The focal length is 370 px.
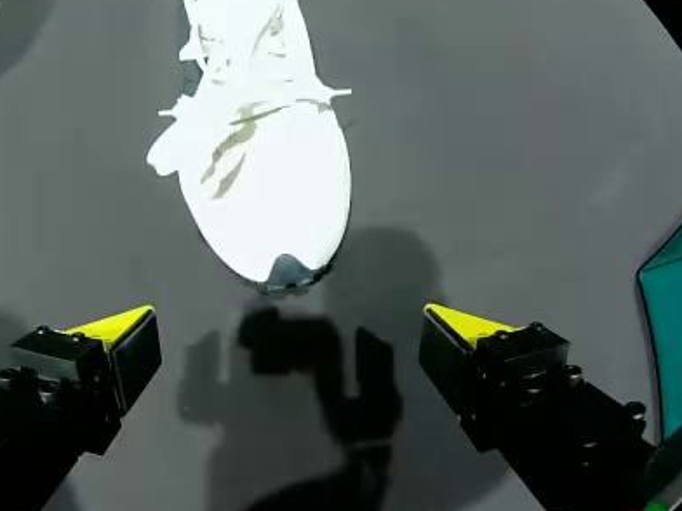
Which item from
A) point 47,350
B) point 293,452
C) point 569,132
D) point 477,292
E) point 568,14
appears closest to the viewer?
point 47,350

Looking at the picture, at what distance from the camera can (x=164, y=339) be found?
219mm

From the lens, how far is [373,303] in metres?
0.23

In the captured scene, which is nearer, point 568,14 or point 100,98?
point 100,98

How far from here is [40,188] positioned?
0.23 metres

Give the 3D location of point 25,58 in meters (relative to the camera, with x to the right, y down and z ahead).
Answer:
(-0.351, -0.203, 0.252)

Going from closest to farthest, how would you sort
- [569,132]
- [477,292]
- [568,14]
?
1. [477,292]
2. [569,132]
3. [568,14]

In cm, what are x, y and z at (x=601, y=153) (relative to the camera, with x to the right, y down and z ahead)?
(23.6, -7.4, 26.1)

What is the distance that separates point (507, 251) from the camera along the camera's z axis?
0.793ft

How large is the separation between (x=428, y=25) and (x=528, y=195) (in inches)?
6.74

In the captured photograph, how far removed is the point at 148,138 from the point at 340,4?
206 millimetres

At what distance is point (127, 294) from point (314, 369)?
5.28 inches

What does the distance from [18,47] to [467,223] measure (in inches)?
20.04

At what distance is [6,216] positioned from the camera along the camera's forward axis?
8.81 inches

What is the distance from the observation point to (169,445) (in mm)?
207

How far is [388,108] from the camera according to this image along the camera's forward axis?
0.26 meters

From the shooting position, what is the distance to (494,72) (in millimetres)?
269

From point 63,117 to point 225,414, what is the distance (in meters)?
0.28

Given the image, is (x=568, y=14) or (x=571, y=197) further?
(x=568, y=14)

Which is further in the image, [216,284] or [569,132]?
[569,132]

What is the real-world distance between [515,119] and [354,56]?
14.3 centimetres

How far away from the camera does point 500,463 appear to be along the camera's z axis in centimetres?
21.5

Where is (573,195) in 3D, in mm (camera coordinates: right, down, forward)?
(188, -37, 252)
